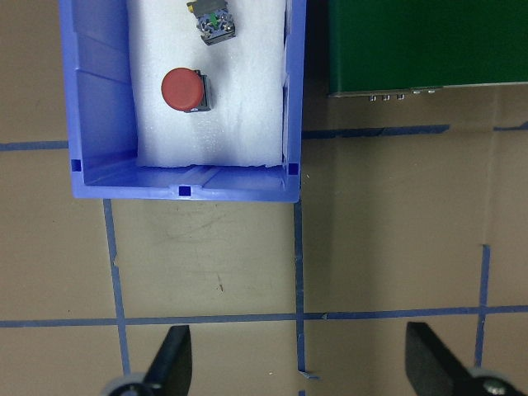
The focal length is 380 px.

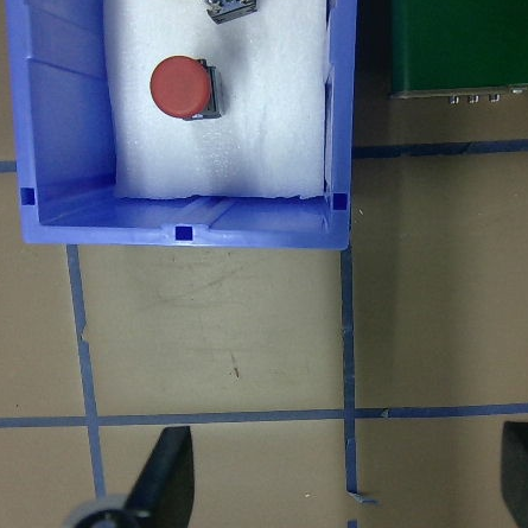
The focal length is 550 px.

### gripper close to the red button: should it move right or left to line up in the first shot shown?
left

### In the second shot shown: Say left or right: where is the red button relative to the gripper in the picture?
left

